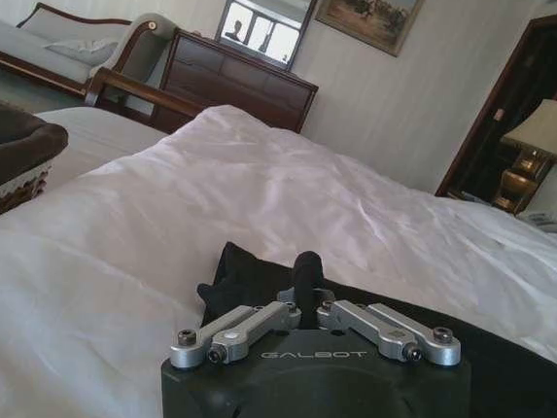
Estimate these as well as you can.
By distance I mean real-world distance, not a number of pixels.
Work out how far the spot at (536, 77) is from the spot at (32, 135).
392 cm

Work out how far the spot at (440, 183) is from the spot at (546, 109).
147 cm

Work out how far the spot at (55, 127) is from the spot at (145, 55).
271 cm

What depth would a depth sensor at the camera report for the spot at (32, 135)?
40 cm

Check whether the spot at (55, 127) lies at a greater depth than the spot at (145, 55).
nope

At what distance from the camera does the spot at (546, 109) appear?
230 cm

